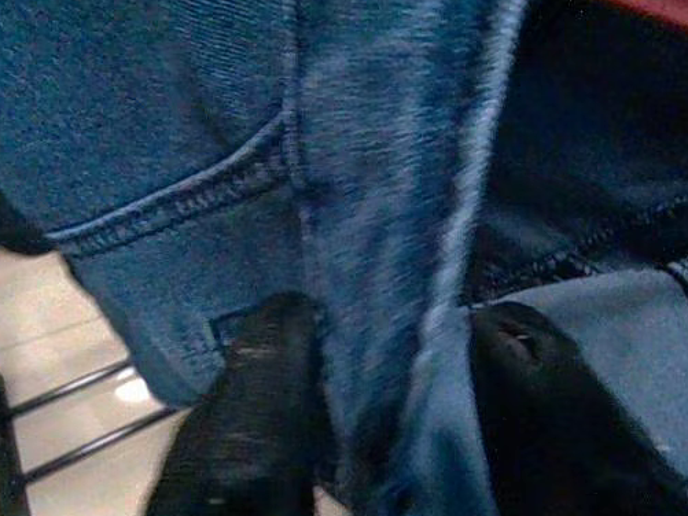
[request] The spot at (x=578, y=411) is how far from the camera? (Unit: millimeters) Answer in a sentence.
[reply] I'd say 66 mm.
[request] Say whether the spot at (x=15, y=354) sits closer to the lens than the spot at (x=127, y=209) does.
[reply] no
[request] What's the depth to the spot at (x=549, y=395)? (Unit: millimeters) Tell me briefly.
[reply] Close to 68 mm.
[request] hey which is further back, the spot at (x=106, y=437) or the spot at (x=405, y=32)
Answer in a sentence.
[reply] The spot at (x=106, y=437), it's more distant.
